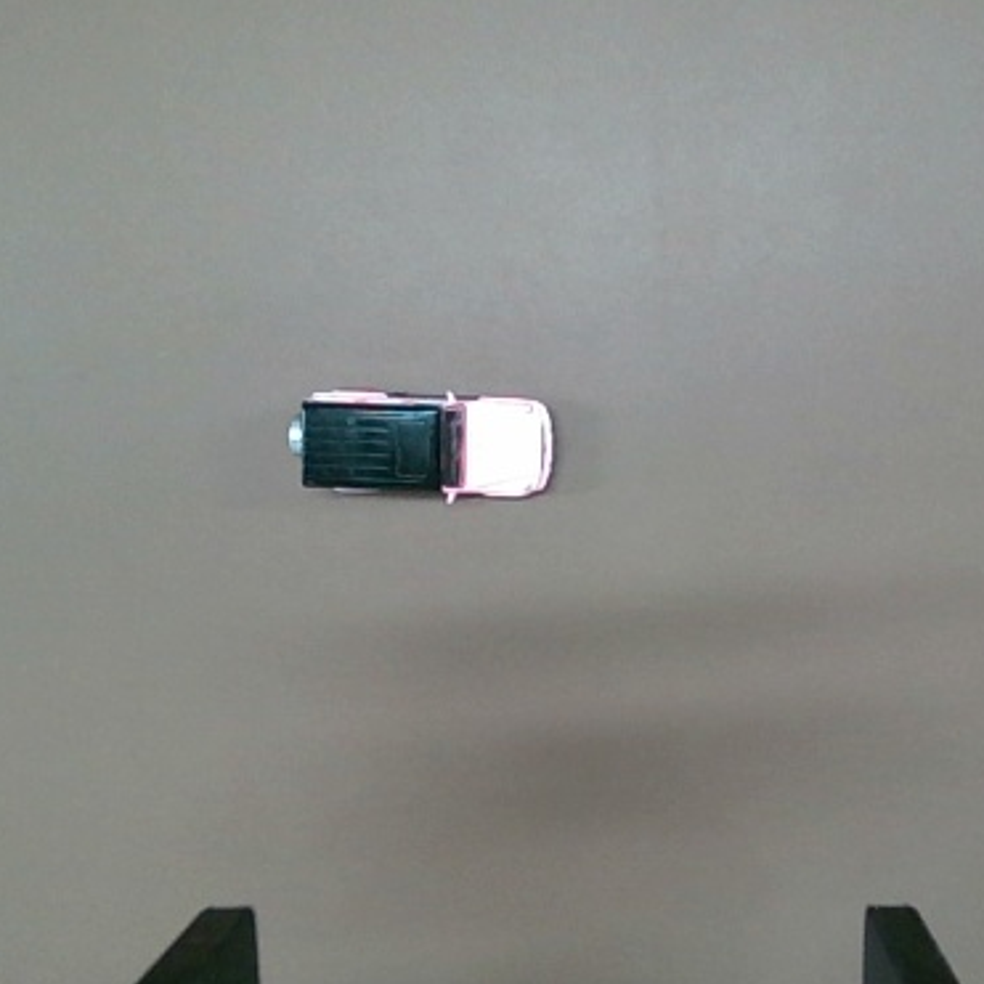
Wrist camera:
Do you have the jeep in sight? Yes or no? Yes.
